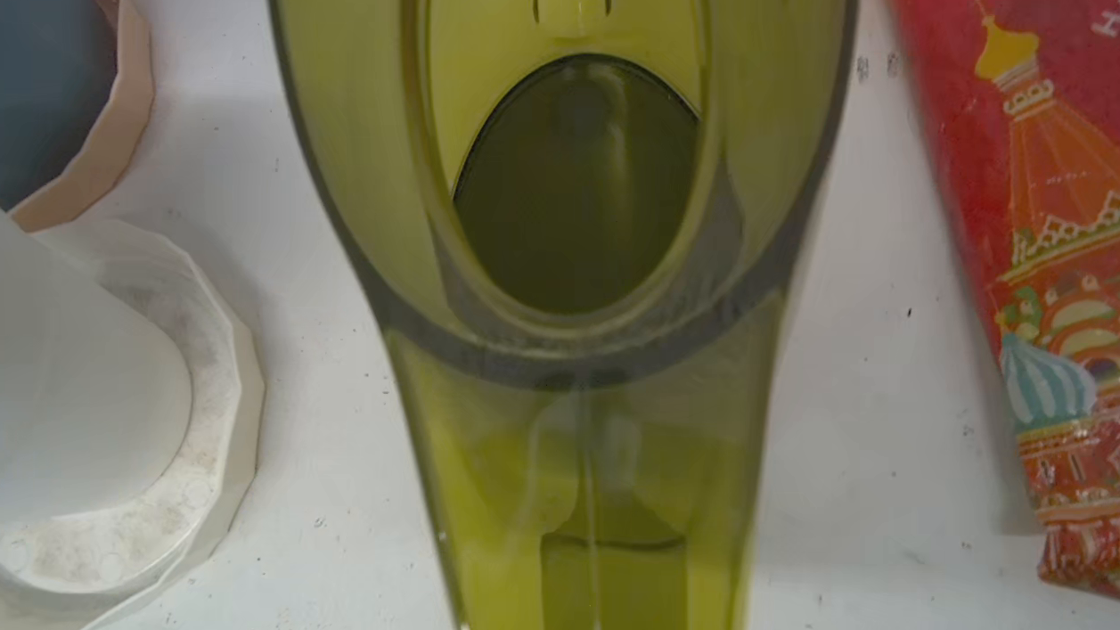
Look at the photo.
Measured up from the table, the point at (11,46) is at 63 millimeters.
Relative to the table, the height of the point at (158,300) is 16 millimeters.
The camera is 208 millimeters above the table.
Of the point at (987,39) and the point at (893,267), the point at (893,267) is lower.
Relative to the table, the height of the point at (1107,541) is 24 millimeters.
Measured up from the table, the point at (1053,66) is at 35 millimeters.
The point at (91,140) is 25 millimeters above the table.
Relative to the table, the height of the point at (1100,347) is 30 millimeters.
